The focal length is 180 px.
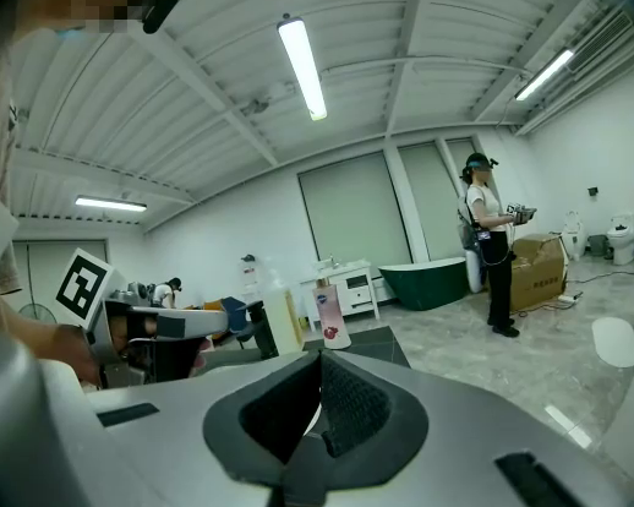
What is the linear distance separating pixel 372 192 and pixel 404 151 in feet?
3.251

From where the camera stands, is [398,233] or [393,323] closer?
[393,323]

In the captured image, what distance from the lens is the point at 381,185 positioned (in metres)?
2.967

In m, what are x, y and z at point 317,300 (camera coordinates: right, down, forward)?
(0.001, 0.133, 0.513)

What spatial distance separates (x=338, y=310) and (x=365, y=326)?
198.3 centimetres

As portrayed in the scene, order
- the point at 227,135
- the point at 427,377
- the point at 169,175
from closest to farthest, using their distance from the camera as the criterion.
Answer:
the point at 427,377 → the point at 227,135 → the point at 169,175

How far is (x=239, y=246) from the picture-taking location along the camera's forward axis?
3.292 meters

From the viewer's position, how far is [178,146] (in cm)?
199.0

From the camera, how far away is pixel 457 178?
2.573 m

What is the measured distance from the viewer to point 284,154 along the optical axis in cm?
293.2

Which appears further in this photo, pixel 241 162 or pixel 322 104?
pixel 241 162

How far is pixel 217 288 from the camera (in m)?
3.364

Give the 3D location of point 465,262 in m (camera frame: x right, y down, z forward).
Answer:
(1.971, 0.107, 2.051)

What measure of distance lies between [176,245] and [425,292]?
475.9cm

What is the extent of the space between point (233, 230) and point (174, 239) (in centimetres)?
163.8

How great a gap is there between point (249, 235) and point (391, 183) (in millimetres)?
2663

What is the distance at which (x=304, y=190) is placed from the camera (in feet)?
10.516

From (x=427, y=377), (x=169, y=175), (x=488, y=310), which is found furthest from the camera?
(x=169, y=175)

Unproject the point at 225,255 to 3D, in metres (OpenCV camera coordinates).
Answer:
(-1.735, 0.026, 3.336)

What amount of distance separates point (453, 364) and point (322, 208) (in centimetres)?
278.4

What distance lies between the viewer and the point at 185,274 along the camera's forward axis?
3513 millimetres

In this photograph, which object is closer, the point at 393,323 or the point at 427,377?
the point at 427,377

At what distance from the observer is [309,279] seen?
101.10 inches
